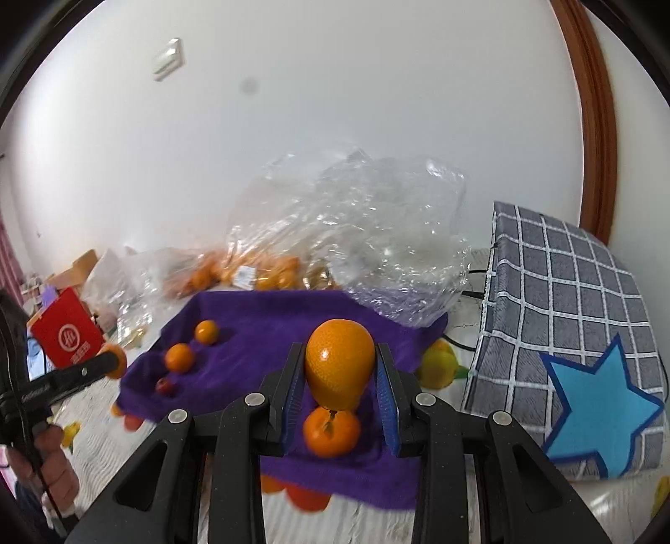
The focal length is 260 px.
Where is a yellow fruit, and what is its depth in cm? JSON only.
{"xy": [340, 348], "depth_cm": 10.7}
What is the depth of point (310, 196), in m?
0.39
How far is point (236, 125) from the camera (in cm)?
38.5
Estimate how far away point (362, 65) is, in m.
0.30
